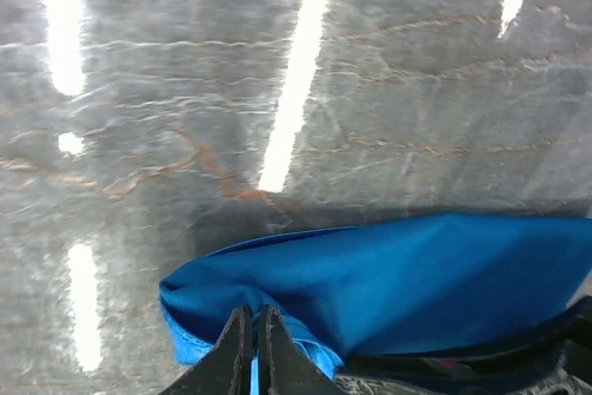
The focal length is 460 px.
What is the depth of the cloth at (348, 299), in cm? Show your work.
Real size ≈ 19.2 cm
Endpoints: (166, 322), (589, 270)
Apparent size = sqrt((589 - 166)^2 + (322 - 270)^2) = 426 px
Depth = focal length * real size / apparent size = 460 * 19.2 / 426 = 20.7 cm
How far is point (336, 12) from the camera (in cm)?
13.7
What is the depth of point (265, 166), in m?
0.17
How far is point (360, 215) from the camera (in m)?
0.19
